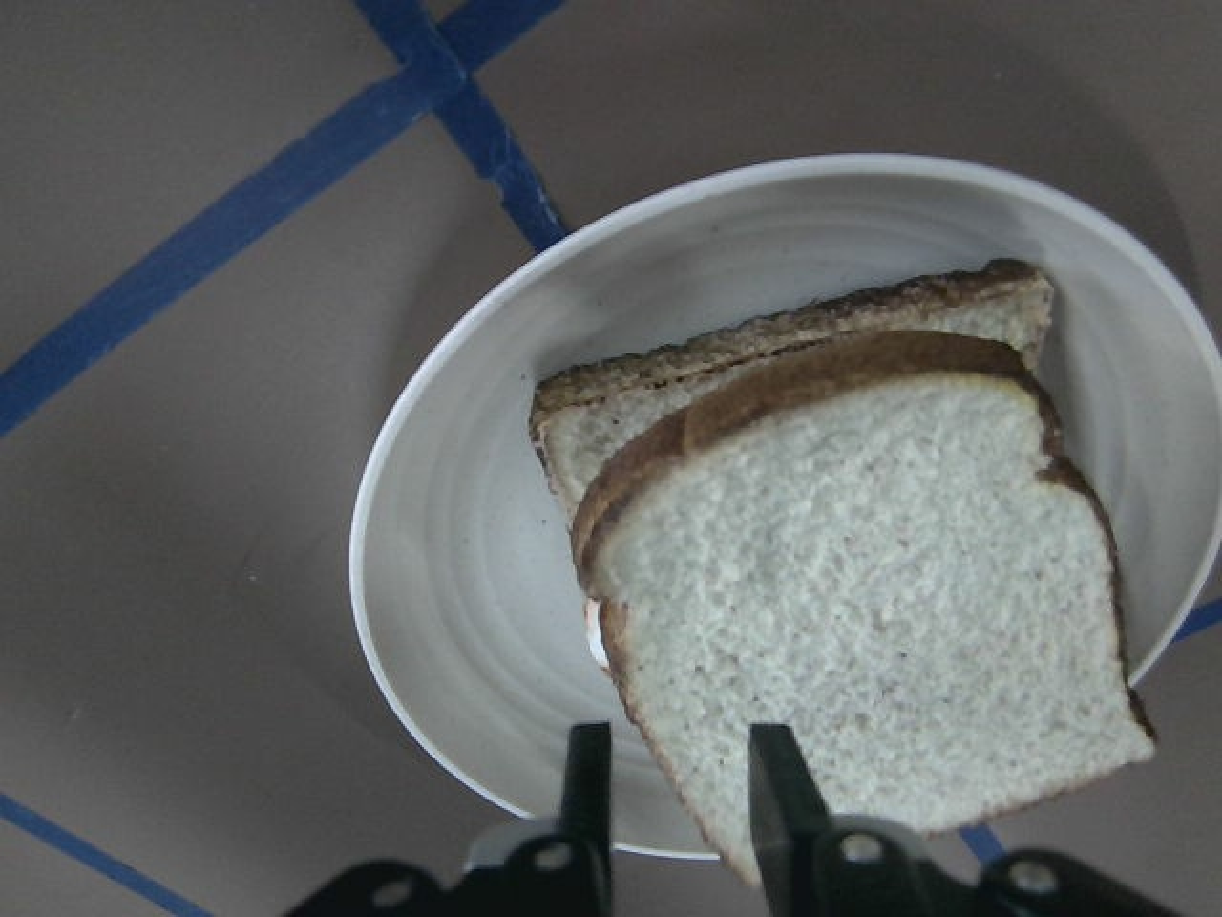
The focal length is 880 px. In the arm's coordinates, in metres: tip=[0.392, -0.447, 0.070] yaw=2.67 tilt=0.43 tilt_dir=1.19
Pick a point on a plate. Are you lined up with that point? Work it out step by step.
Plate: at (464, 583)
Going straight down, the gripper lands at: (672, 714)
Offset right in the image ≈ -0.046 m
Offset up in the image ≈ -0.003 m
Image right, in the arm's axes = (cos(yaw), sin(yaw)) = (cos(2.67), sin(2.67)) = (-0.891, 0.454)
Image up, in the arm's axes = (-sin(yaw), cos(yaw)) = (-0.454, -0.891)
Move = offset right × image right + offset up × image up = -0.046 × (-0.891, 0.454) + (-0.003) × (-0.454, -0.891) = (0.042, -0.018) m
Goal = tip + move = (0.392, -0.447) + (0.042, -0.018) = (0.434, -0.465) m
Length of the move = √(0.042² + (-0.018)²) = 0.046 m
Lined up (within 0.02 m)? 0.046 ≥ 0.02, so no
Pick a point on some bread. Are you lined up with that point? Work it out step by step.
Bread: at (854, 549)
Going straight down, the gripper lands at: (672, 714)
Offset right in the image ≈ 0.035 m
Offset up in the image ≈ 0.032 m
Image right, in the arm's axes = (cos(yaw), sin(yaw)) = (cos(2.67), sin(2.67)) = (-0.891, 0.454)
Image up, in the arm's axes = (-sin(yaw), cos(yaw)) = (-0.454, -0.891)
Move = offset right × image right + offset up × image up = 0.035 × (-0.891, 0.454) + 0.032 × (-0.454, -0.891) = (-0.046, -0.013) m
Goal = tip + move = (0.392, -0.447) + (-0.046, -0.013) = (0.346, -0.460) m
Length of the move = √((-0.046)² + (-0.013)²) = 0.048 m
Lined up (within 0.02 m)? 0.048 ≥ 0.02, so no
